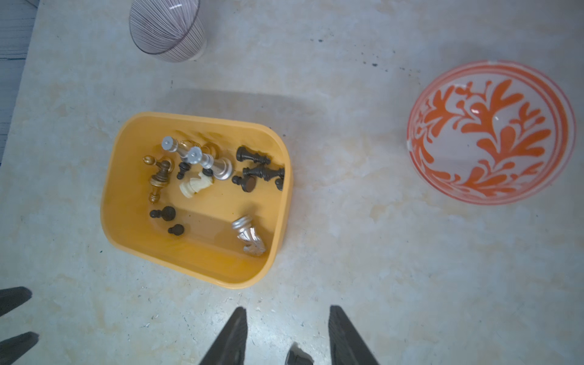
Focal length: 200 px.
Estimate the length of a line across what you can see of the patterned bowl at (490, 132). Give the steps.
Actual span ~ 11.4 cm
Edge pixels: (490, 61), (490, 204)
Apparent span = 204 - 61 = 143 px
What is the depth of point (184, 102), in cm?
32.6
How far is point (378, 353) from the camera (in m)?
0.229
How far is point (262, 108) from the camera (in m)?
0.289
